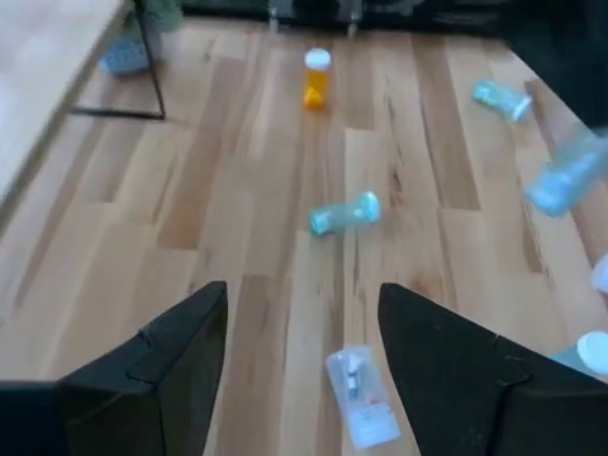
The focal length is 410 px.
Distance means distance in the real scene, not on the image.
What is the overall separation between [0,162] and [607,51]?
0.317 m

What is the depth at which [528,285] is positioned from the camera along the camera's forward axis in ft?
1.211

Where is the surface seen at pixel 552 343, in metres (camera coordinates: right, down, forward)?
(0.199, 0.093, 0.341)

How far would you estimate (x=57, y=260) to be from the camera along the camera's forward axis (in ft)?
1.136

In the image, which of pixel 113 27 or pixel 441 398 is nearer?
pixel 441 398

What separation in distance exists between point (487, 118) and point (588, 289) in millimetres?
218

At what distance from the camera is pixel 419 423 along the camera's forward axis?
0.286 ft

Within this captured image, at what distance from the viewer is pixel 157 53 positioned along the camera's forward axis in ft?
1.631

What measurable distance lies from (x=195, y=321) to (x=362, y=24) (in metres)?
0.587

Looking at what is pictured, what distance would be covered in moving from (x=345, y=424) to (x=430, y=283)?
14.1 centimetres

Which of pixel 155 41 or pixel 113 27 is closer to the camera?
pixel 113 27

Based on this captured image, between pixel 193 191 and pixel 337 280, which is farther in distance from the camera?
pixel 193 191

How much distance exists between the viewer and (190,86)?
48.8 centimetres

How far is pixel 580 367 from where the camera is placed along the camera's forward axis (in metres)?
0.283

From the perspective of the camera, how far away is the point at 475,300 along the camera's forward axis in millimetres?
357

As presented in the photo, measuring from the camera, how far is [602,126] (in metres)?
0.210

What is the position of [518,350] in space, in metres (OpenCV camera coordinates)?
(0.037, 0.021, 0.073)
